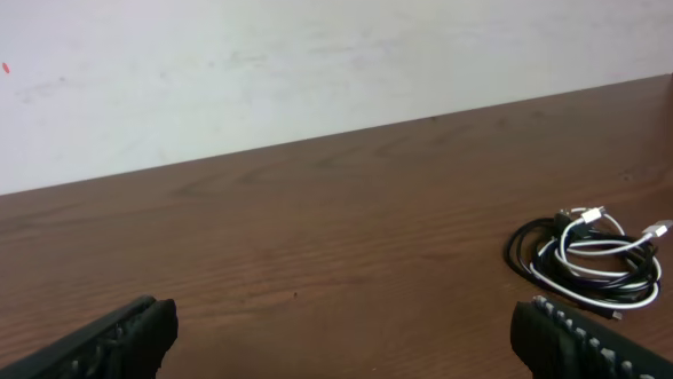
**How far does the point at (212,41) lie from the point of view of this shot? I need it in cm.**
Depth: 51.9 centimetres.

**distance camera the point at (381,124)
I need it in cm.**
It's about 66.1 centimetres away.

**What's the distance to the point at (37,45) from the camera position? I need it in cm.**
Depth: 46.5 centimetres.

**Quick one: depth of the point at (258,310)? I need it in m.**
About 0.320 metres from the camera.

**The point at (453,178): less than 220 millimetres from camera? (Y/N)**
N

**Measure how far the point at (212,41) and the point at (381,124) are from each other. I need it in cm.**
Best guess: 30.4 centimetres.

